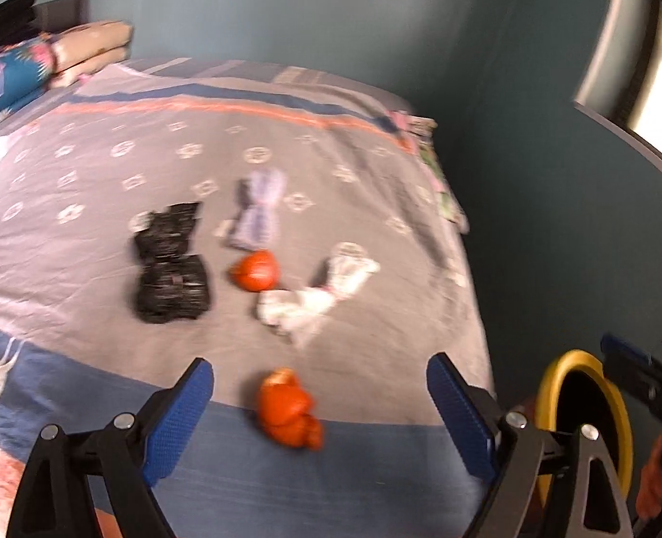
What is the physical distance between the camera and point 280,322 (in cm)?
28.9

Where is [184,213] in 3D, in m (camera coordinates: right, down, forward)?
(-0.184, -0.071, 0.336)

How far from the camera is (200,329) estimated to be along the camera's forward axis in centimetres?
27.1

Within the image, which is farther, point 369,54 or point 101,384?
point 369,54

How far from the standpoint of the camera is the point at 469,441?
7.4 cm

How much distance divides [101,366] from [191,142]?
43.7 centimetres

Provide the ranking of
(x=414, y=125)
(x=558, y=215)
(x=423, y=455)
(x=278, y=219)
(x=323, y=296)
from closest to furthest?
(x=423, y=455) < (x=323, y=296) < (x=278, y=219) < (x=558, y=215) < (x=414, y=125)

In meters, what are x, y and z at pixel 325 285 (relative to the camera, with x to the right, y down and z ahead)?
(-0.006, 0.018, 0.327)

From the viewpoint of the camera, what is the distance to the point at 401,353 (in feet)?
1.011

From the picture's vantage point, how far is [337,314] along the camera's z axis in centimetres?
32.6

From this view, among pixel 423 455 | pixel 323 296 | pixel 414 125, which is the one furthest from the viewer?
pixel 414 125

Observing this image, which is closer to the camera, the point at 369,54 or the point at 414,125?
the point at 414,125

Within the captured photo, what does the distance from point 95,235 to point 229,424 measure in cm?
31.2

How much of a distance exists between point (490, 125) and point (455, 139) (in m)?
0.382

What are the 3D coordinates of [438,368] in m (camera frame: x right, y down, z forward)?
(0.042, 0.038, 0.105)

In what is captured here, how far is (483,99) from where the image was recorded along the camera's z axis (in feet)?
3.879

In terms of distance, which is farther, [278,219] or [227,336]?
[278,219]

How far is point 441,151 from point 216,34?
57.55 inches

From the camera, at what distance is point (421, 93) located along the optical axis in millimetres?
1334

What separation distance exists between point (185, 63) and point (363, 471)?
1710mm

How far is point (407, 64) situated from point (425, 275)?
1.384 metres

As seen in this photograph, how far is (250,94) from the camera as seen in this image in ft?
2.160

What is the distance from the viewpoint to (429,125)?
2.708ft
